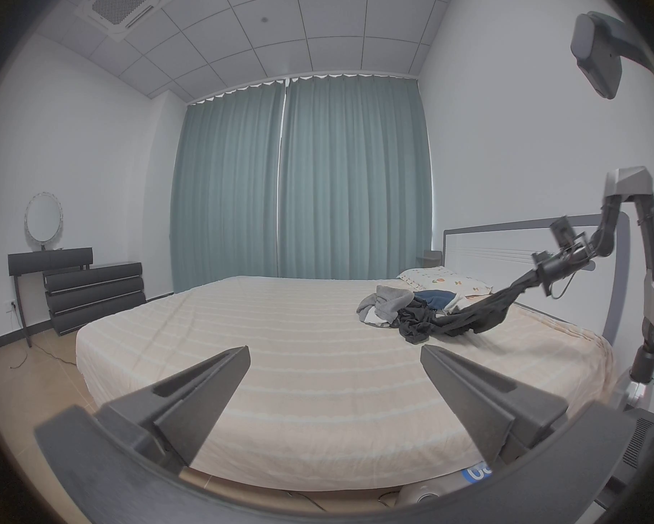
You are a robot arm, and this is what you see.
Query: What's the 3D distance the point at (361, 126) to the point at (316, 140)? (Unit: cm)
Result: 53 cm or so.
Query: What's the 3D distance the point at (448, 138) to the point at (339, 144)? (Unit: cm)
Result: 112 cm or so.
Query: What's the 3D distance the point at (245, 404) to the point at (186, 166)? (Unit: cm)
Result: 291 cm or so.
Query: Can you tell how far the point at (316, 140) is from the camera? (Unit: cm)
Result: Roughly 184 cm from the viewpoint.
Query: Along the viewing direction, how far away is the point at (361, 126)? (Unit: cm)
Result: Roughly 178 cm from the viewpoint.
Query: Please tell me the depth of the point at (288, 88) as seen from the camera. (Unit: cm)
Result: The point at (288, 88) sits about 180 cm away.
